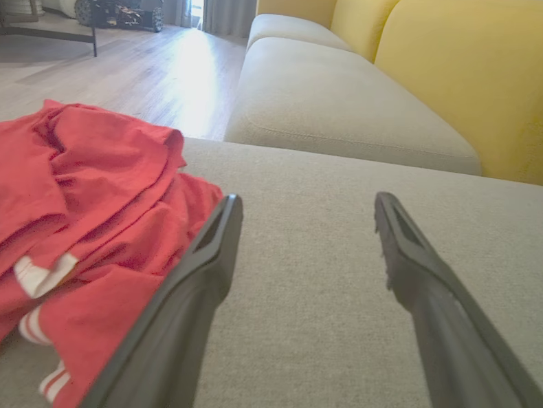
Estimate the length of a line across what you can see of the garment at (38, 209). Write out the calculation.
Actual size ≈ 14.8 cm
Endpoints: (4, 336), (66, 105)
Size in pixels = √((66 − 4)² + (336 − 105)²) = 239 px
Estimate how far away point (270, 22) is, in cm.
210.1
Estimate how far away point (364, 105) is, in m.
0.792
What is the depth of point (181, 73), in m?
2.010
